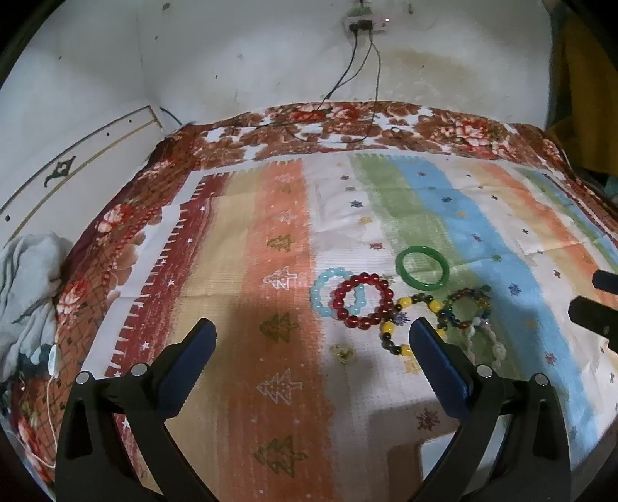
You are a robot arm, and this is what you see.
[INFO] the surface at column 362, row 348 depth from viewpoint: 22 centimeters
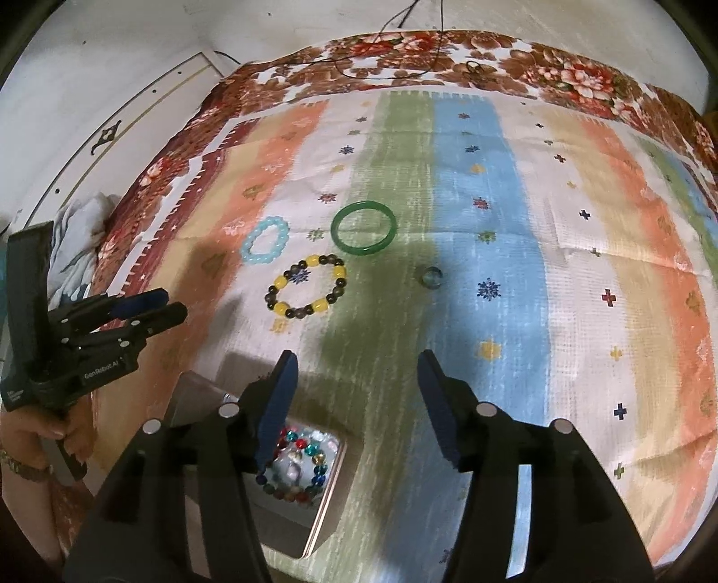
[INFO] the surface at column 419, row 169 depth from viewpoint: 34 centimeters
